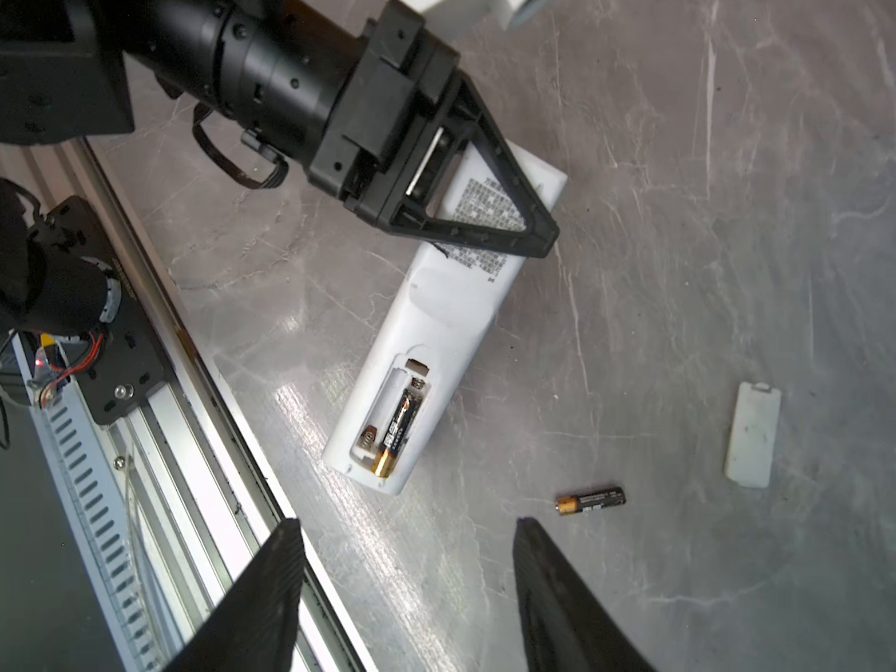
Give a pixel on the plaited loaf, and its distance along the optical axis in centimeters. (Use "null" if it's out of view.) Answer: null
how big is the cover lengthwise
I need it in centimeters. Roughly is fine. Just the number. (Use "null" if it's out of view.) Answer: 6
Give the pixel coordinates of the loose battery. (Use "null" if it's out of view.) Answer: (591, 499)
